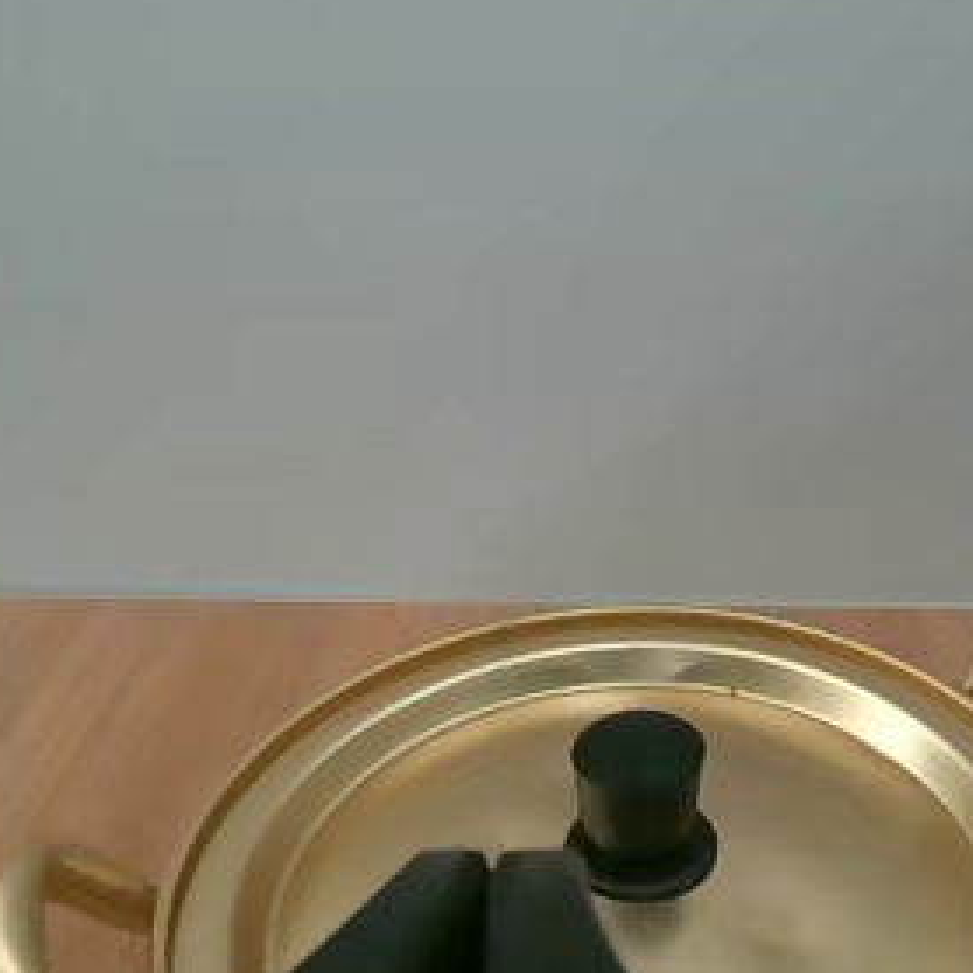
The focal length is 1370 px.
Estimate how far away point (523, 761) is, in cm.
27.3
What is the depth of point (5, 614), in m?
0.448
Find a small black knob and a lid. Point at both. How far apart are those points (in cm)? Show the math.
Small black knob: at (645, 845), depth ≈ 22.4 cm
Lid: at (880, 967), depth ≈ 21.4 cm
Gap across the image ≈ 4.1 cm
Depth gap = 22.4 − 21.4 = 1.0 cm
Straight-line distance = √(gap across the image² + depth gap²) = √(4.1² + 1.0²) = 4.2 cm
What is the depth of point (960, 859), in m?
0.239
